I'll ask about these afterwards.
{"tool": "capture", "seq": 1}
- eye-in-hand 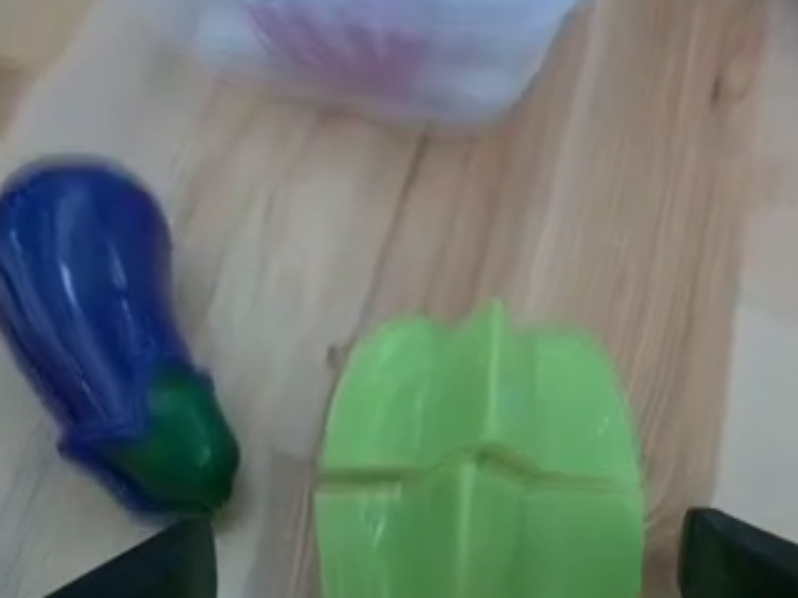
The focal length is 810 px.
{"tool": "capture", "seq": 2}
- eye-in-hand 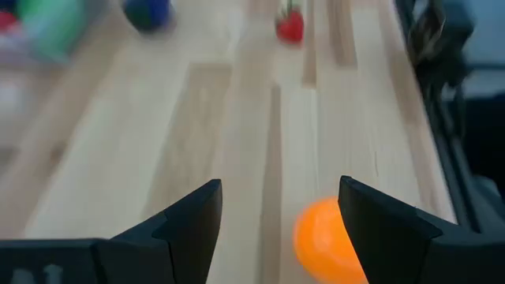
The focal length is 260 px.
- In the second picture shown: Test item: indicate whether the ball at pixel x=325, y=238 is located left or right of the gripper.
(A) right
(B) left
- (A)
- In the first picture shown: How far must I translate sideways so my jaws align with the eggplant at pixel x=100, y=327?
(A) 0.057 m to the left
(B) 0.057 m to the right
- (A)
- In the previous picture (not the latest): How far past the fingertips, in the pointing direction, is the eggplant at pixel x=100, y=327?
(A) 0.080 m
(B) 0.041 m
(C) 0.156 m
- (B)
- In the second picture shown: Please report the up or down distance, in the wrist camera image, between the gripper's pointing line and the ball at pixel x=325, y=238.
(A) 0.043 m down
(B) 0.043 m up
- (A)
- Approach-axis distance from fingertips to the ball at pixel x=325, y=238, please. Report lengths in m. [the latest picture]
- 0.020 m
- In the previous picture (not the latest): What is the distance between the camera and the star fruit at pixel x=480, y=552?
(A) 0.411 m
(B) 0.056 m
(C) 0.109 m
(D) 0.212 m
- (C)
